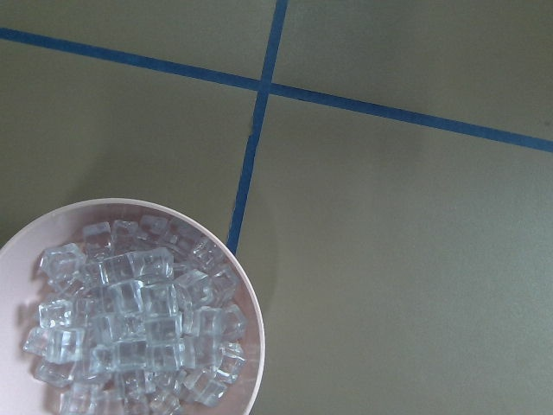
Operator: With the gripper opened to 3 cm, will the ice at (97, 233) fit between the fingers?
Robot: Yes.
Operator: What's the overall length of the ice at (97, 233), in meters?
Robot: About 0.028 m.
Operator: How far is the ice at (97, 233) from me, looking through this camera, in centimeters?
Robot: About 31.4 cm.
